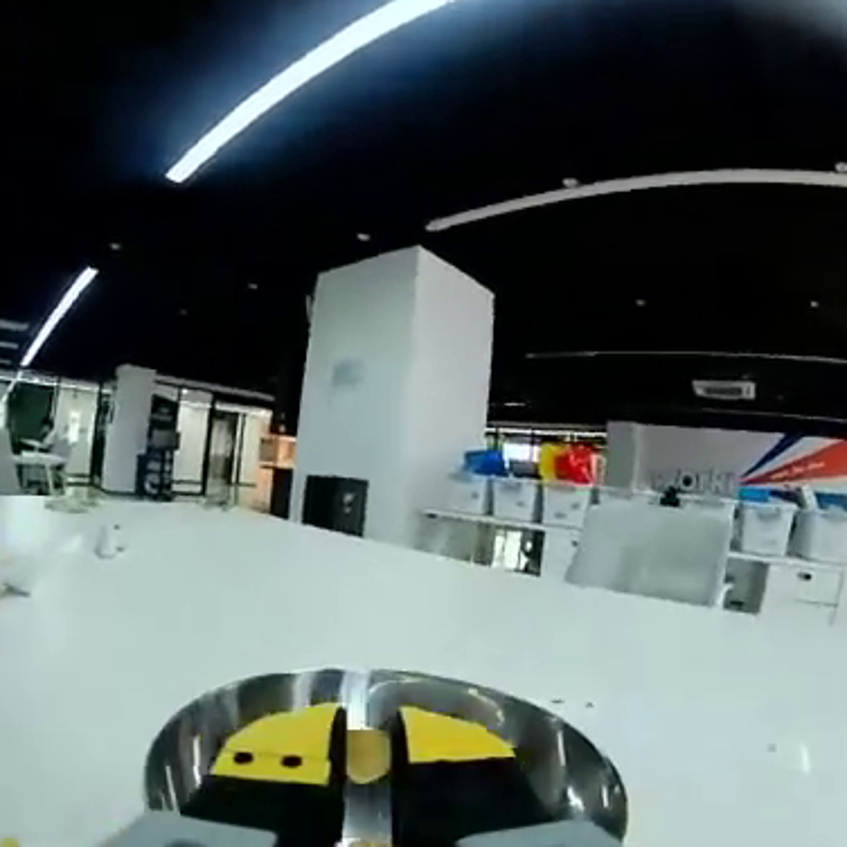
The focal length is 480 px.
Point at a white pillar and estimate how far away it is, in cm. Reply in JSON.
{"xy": [399, 336], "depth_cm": 303.9}
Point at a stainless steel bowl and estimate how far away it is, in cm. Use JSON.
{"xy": [575, 780], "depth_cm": 16.4}
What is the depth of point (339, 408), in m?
3.333
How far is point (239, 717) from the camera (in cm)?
21.4
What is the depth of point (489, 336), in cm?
364.4
